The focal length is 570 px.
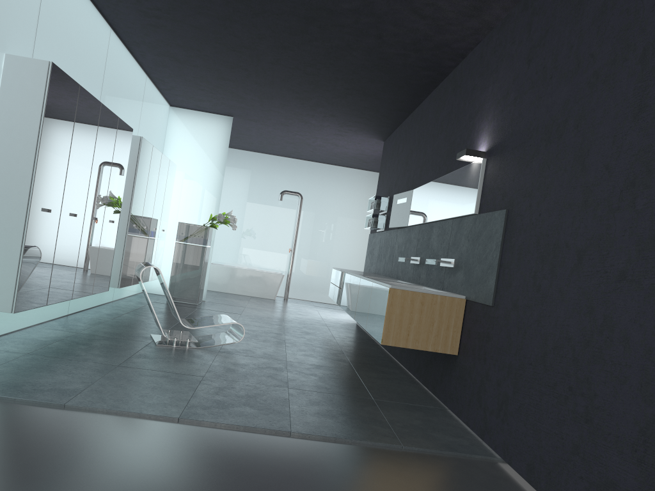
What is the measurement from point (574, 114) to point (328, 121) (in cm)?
724

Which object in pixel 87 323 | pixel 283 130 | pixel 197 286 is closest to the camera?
pixel 87 323

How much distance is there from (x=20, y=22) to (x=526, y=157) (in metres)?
4.54

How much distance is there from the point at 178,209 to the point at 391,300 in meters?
7.24

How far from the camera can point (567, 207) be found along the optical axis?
3683 millimetres

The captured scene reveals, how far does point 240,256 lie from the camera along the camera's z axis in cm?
1530

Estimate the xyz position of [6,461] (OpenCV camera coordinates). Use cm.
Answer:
(-162, 103, 287)

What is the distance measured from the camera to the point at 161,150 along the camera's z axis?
11.2 meters

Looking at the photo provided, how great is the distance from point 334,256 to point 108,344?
9.94 m

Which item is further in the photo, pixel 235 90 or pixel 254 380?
pixel 235 90

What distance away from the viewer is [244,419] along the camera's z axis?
13.4 feet

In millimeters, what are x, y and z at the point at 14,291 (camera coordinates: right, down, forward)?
(-2717, 295, 4921)

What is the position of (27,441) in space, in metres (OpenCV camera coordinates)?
(-1.67, 1.03, 3.17)

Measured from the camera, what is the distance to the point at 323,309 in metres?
13.6

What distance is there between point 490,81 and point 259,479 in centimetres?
431

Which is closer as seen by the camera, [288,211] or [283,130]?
[283,130]

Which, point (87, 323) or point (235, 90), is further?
point (235, 90)

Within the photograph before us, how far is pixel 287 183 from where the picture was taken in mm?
15378

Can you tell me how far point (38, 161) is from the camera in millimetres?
4936

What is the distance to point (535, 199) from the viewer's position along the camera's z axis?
416cm

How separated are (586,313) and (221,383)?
312 centimetres

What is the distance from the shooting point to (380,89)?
8.27 meters

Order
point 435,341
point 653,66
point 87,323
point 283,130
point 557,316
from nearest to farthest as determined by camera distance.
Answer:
point 653,66 → point 557,316 → point 435,341 → point 87,323 → point 283,130
